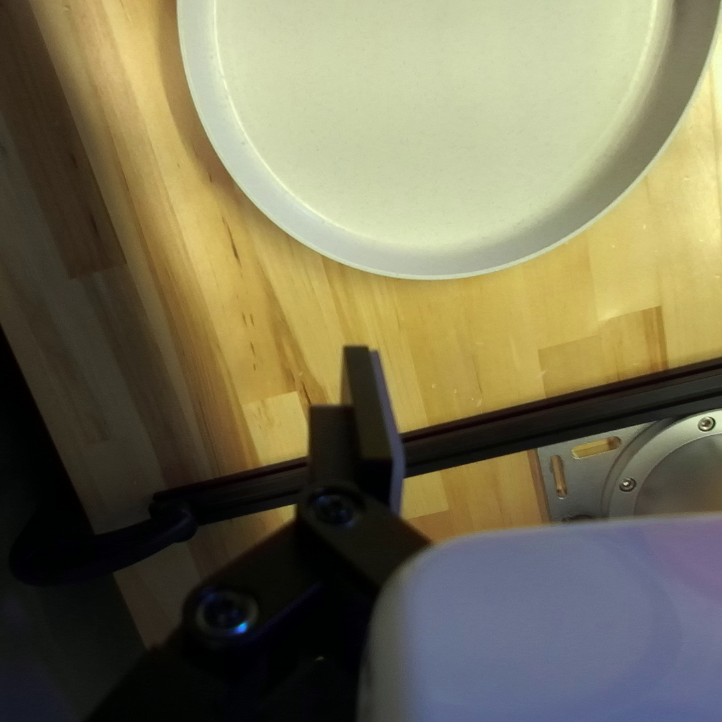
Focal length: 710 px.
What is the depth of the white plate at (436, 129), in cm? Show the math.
Real size: about 22.5 cm
Edge pixels: (210, 139), (668, 139)
Apparent size = 668 - 210 = 458 px
Depth = focal length * real size / apparent size = 710 * 22.5 / 458 = 34.9 cm
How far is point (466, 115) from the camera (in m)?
0.36
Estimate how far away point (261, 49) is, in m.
0.35
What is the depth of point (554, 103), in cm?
35.7
